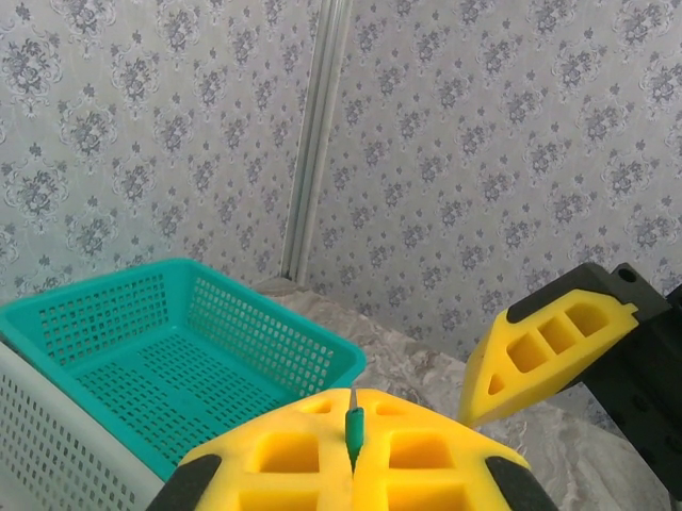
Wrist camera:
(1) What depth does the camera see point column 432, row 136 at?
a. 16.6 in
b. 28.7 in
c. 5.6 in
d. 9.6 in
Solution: b
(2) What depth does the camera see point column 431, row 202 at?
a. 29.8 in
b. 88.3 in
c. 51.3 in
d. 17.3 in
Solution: a
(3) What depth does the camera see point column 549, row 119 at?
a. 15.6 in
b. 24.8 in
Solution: b
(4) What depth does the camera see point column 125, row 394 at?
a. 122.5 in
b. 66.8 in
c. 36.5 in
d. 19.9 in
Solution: d
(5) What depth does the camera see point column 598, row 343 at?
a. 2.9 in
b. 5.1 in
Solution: b
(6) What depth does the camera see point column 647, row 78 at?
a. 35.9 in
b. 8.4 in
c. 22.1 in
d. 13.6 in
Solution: c
